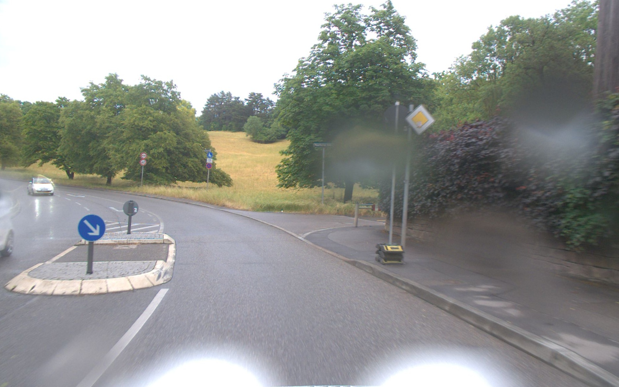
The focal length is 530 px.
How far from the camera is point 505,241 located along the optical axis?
10699mm

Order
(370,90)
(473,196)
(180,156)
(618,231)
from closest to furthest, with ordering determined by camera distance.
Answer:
1. (618,231)
2. (473,196)
3. (370,90)
4. (180,156)

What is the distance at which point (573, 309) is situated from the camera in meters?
6.22

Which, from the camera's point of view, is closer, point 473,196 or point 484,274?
point 484,274

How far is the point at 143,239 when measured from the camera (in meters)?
13.8

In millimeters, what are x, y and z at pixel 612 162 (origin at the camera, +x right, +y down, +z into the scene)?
(4371, -432, 7581)

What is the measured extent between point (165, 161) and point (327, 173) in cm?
2552

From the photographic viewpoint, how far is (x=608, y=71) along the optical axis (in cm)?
1570

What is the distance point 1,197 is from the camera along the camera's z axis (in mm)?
11567

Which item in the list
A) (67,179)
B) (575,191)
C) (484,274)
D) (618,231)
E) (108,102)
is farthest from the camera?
(67,179)

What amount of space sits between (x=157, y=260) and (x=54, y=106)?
75.2 metres

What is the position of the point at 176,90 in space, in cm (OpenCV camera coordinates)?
(-1522, -1126, 6061)

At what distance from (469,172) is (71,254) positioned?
29.3ft

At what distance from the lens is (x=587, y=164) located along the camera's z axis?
7872mm

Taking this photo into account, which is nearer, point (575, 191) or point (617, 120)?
point (617, 120)

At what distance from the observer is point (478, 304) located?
6609 millimetres

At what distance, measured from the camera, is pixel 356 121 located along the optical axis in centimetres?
3159

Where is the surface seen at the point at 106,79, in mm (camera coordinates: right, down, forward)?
(-25321, -13621, 66112)

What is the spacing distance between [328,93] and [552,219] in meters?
24.9

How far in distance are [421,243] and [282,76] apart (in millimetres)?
25000

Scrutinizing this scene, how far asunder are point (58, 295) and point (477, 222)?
8480 millimetres

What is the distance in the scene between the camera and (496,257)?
10805 millimetres

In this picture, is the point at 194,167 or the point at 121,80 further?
the point at 121,80
